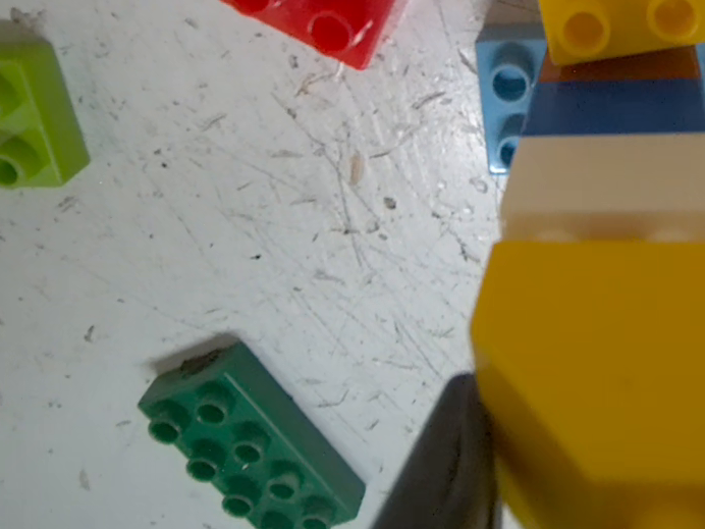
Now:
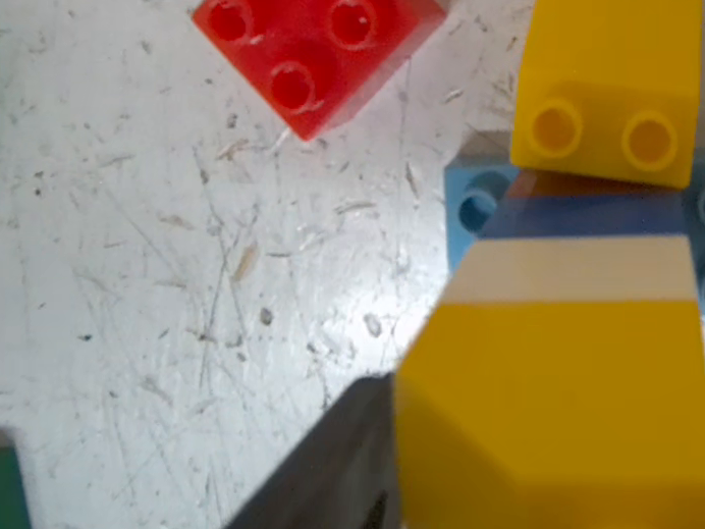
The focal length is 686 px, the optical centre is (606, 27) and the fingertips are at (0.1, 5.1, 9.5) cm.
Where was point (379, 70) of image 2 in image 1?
out of view
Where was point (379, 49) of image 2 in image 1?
out of view
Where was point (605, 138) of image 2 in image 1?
[632, 23]
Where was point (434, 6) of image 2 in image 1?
out of view
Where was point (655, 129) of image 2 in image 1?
[676, 4]
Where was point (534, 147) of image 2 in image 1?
[568, 48]
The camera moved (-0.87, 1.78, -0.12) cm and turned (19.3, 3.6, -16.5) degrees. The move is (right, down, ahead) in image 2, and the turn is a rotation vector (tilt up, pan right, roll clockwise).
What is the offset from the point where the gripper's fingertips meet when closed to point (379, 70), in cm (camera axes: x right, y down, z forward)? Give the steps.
In image 1: out of view, so can't triangulate
Depth ≈ 13.6 cm
Right of the camera = (x − centre x) × depth ÷ focal length = (379 − 606) × 13.6 ÷ 686 = -4.5 cm
Down from the camera = (y − centre y) × depth ÷ focal length = (70 − 27) × 13.6 ÷ 686 = 0.9 cm
From the fingertips = (right, down, depth) − fingertips = (-4.5, 0.9, 13.6) − (0.1, 5.1, 9.5) = (-4.6, -4.2, 4.1) cm
Between the fingers? no
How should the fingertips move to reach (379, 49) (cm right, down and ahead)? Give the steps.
In image 1: out of view, so can't triangulate
Depth ≈ 13.3 cm
Right of the camera = (x − centre x) × depth ÷ focal length = (379 − 606) × 13.3 ÷ 686 = -4.4 cm
Down from the camera = (y − centre y) × depth ÷ focal length = (49 − 27) × 13.3 ÷ 686 = 0.4 cm
From the fingertips = (right, down, depth) − fingertips = (-4.4, 0.4, 13.3) − (0.1, 5.1, 9.5) = (-4.5, -4.7, 3.8) cm
Between the fingers? no
